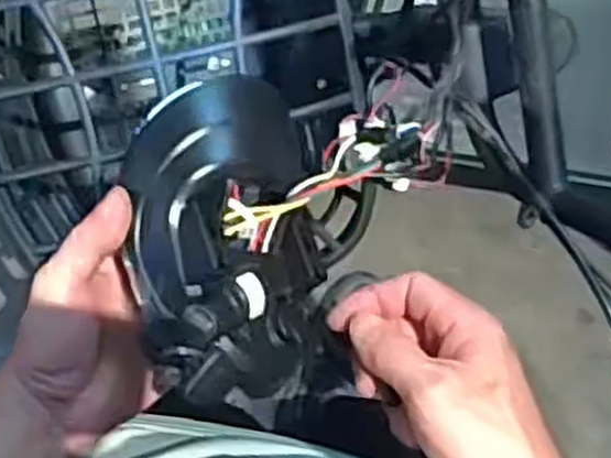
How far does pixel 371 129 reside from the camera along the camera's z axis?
0.460m

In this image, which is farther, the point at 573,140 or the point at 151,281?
the point at 573,140

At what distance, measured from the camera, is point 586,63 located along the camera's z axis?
126.1cm

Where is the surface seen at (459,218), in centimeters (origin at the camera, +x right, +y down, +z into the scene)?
(24.8, -1.7, 140.1)

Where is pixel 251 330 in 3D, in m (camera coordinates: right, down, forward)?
(-0.027, 0.050, 0.430)

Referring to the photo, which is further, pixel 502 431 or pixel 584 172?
pixel 584 172

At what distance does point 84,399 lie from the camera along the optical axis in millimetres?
458

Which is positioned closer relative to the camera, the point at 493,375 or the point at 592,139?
the point at 493,375

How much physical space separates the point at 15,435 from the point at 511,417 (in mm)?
236

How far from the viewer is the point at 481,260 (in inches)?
55.76

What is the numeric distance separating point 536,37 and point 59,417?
34.1cm

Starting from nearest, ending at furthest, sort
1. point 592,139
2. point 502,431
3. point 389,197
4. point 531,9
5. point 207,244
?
point 502,431, point 207,244, point 531,9, point 592,139, point 389,197

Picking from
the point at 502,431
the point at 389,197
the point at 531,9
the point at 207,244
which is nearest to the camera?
the point at 502,431

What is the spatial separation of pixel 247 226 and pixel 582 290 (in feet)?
3.892

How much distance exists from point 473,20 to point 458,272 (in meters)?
0.894

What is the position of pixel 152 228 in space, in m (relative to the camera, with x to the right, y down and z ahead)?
(-0.076, 0.000, 0.432)

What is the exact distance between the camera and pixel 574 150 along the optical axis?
1.273m

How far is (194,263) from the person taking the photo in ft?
1.387

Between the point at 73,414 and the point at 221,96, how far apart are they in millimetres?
185

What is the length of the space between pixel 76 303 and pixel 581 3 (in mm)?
1030

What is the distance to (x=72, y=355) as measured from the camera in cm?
44.2

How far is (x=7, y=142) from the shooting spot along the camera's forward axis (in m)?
0.744

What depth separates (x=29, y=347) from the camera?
0.446 meters
